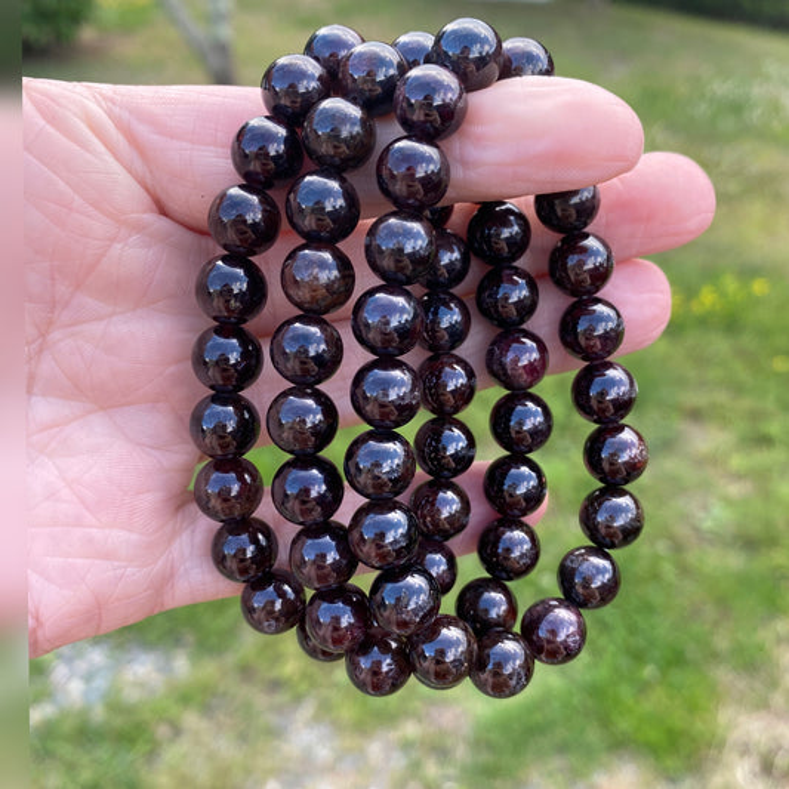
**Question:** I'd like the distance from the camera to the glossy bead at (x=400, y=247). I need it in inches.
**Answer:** 6.5 inches

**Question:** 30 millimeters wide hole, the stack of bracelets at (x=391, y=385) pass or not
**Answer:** No

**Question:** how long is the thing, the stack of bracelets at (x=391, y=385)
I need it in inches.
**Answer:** 3.6 inches

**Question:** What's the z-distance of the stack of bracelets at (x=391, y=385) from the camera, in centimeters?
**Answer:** 16.7 centimeters

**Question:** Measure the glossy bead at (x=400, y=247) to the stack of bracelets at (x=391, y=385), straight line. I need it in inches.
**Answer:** 0.7 inches

